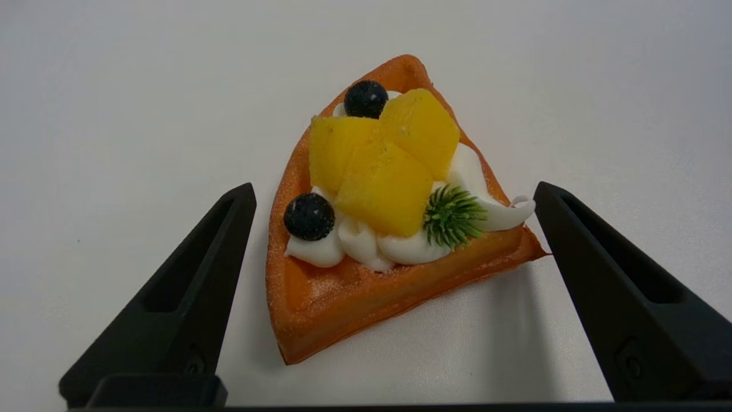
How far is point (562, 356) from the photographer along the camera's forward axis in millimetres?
120

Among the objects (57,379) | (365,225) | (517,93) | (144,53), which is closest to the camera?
(365,225)

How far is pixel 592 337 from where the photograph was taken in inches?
3.56

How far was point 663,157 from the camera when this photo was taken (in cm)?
15.0

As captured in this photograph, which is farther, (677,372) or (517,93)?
(517,93)

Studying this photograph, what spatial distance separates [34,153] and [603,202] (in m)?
0.245

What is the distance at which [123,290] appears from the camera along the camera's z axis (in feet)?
0.446

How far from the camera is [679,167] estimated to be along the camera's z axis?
5.81 inches

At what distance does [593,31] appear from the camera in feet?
0.600

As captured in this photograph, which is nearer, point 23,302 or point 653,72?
point 23,302

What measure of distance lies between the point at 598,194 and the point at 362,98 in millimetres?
103

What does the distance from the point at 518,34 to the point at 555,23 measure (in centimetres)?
2.1

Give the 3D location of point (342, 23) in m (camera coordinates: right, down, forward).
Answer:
(-0.015, -0.098, 0.193)

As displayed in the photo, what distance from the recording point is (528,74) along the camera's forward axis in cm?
17.3

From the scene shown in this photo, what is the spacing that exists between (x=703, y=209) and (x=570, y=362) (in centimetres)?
8.2

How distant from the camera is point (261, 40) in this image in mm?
190

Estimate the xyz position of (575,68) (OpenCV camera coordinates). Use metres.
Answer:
(0.096, -0.067, 0.173)

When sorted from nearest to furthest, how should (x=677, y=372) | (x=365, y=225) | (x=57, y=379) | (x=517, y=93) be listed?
1. (x=677, y=372)
2. (x=365, y=225)
3. (x=57, y=379)
4. (x=517, y=93)

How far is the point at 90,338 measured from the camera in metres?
0.129

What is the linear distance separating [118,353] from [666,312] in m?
0.103

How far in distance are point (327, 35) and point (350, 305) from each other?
0.485ft

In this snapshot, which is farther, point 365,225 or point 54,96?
point 54,96

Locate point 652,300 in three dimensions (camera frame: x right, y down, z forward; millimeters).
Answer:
(61, 20, 80)
